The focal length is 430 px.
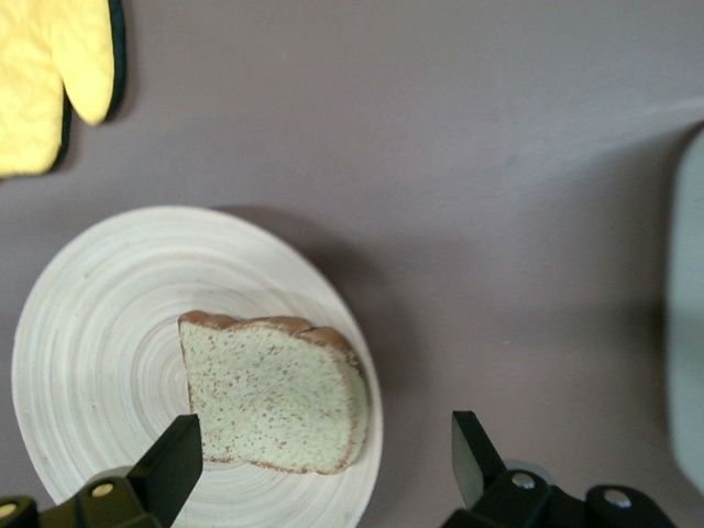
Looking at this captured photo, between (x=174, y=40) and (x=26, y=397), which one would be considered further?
(x=26, y=397)

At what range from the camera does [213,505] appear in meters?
0.346

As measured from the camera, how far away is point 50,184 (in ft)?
1.170

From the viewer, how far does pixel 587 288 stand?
282 millimetres

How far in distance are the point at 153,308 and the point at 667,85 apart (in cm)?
38.8

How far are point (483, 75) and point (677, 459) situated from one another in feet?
0.907

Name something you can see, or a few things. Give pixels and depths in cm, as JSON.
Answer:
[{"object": "bread", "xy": [274, 392], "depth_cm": 29.3}]

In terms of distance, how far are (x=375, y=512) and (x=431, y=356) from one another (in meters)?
0.137

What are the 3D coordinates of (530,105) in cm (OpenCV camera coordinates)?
(11.4, -10.4, 27.5)

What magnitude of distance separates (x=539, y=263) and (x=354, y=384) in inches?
5.80

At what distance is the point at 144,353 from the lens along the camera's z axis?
13.75 inches

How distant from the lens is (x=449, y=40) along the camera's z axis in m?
0.280

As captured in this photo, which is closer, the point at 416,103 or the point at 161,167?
the point at 416,103

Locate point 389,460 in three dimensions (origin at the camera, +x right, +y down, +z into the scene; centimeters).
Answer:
(2.7, 15.0, 32.7)

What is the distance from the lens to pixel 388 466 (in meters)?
0.327

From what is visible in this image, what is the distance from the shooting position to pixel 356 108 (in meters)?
0.297

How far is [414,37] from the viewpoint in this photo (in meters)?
0.284

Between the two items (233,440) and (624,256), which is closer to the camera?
(624,256)
